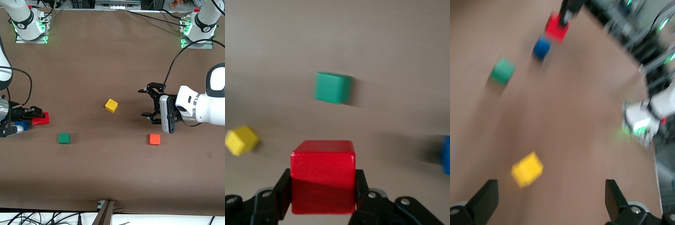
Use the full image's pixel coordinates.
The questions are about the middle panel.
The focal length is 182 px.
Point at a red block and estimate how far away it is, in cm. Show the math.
Pixel: (323, 173)
Edges: (290, 177), (355, 177)
Size in the image = 355 - 290 = 65 px
Physical size ~ 4.9 cm
Depth = focal length * physical size / size in the image = 182 * 4.9 / 65 = 13.7 cm
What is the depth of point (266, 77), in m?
0.426
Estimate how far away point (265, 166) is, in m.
0.480
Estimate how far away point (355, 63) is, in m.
0.342
